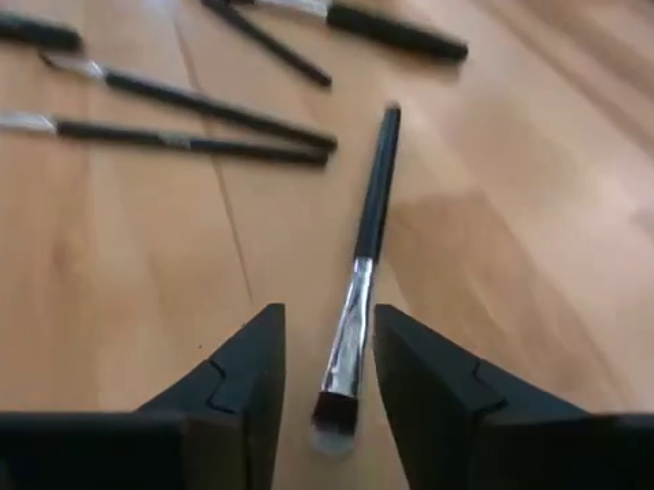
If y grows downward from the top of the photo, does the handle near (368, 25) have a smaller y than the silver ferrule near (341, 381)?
yes

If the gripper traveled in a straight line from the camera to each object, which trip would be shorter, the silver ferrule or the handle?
the silver ferrule

